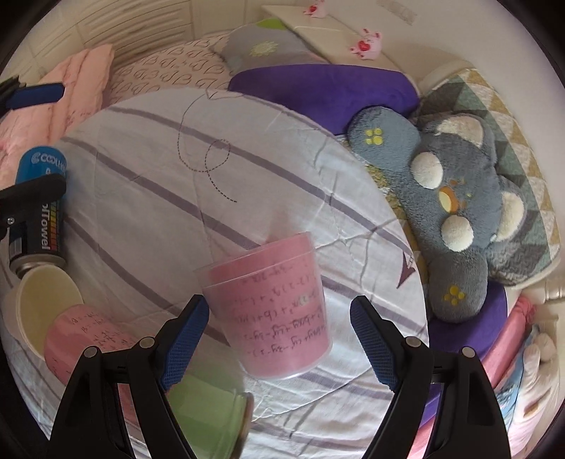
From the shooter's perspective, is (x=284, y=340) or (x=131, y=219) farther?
(x=131, y=219)

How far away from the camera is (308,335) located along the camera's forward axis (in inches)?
4.00

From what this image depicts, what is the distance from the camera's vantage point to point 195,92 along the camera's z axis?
18.3cm

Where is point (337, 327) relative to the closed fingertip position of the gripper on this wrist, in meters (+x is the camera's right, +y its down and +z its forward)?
(0.043, 0.028, 0.021)

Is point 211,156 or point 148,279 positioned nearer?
point 148,279

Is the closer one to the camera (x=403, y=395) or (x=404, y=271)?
(x=403, y=395)

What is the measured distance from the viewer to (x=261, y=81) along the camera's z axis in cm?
38.5

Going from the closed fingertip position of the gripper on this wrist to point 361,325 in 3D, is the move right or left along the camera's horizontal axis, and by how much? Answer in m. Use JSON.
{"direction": "right", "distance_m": 0.041}

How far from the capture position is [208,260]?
14.9 cm

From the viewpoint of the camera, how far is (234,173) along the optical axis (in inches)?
6.48

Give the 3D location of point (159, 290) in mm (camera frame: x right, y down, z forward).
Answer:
(-86, 35, 139)

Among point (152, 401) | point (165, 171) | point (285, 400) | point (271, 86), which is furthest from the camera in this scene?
point (271, 86)

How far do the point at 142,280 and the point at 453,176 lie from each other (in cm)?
63.5

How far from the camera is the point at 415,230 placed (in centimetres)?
53.1

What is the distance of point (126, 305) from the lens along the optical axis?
5.21 inches

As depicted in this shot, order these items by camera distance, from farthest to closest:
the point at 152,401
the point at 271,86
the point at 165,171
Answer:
the point at 271,86
the point at 165,171
the point at 152,401

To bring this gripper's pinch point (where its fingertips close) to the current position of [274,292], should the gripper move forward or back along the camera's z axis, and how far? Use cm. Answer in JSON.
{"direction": "back", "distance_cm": 3.2}

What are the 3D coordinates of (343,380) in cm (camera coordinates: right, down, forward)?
(5.1, 10.9, 14.1)

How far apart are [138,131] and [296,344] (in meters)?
0.23

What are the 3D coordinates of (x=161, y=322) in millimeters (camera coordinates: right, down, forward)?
(-85, 58, 135)

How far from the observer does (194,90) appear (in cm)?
18.4

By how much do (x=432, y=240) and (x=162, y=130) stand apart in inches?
24.53

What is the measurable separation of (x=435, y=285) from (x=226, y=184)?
0.58m

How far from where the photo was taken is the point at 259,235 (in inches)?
6.19

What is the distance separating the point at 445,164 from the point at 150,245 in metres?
0.62

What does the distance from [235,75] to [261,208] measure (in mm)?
447

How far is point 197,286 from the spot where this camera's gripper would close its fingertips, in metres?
0.06
